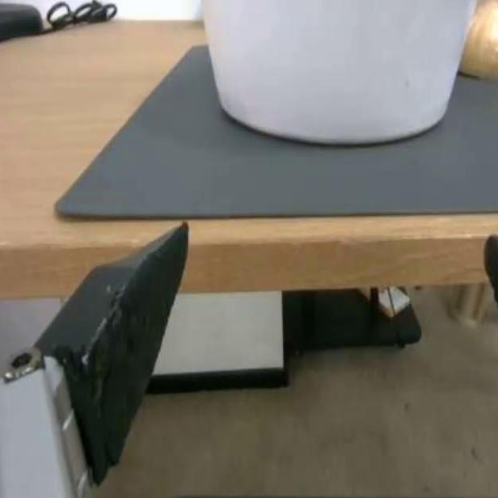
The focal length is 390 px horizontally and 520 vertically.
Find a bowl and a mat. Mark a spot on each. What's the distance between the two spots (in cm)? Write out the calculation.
Bowl: pixel (337, 50), depth ~ 23.6 cm
Mat: pixel (370, 168), depth ~ 25.4 cm
Offset across the image ~ 5.6 cm
Depth offset = 25.4 - 23.6 = 1.8 cm
Straight-line distance = sqrt(offset across the image**2 + depth offset**2) = sqrt(5.6**2 + 1.8**2) = 5.9 cm
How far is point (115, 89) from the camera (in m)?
0.383
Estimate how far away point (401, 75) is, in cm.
25.4
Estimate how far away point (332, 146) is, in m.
0.277
